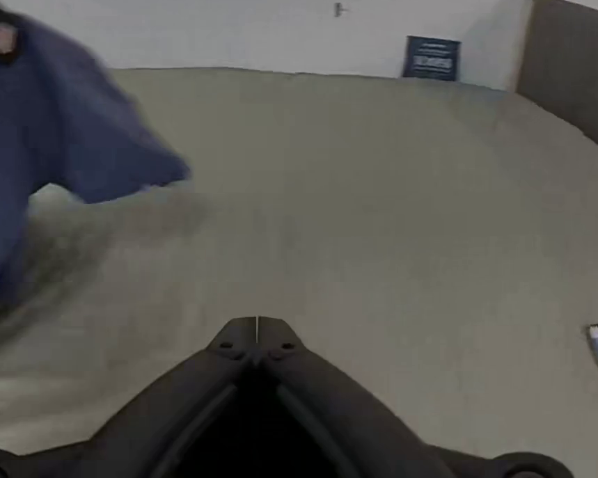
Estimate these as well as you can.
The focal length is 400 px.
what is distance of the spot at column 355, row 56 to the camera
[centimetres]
106.5 centimetres from the camera.
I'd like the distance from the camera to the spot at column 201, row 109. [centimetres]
Around 76.4 centimetres.
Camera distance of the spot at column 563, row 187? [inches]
It's roughly 22.9 inches from the lens.
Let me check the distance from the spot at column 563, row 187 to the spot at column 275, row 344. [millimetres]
Around 670 millimetres.
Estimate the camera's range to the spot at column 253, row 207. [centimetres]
51.8 centimetres or so.
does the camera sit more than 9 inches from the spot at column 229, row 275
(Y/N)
Y
